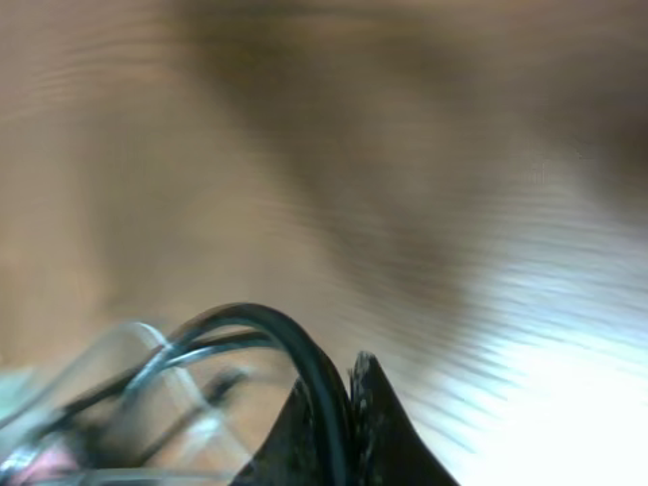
### Looking at this photo, is pixel 409,380 or pixel 567,151 farther from where the picture was taken?
pixel 409,380

### Let me know the depth of pixel 520,27.
roughly 14.3 cm

### Let me know the depth of pixel 168,254.
roughly 33.5 cm

### Which one is closer to the lens, pixel 116,250 or pixel 490,165, in this image?
pixel 490,165

### What's the range from the camera to pixel 382,459?
roughly 5.8 cm

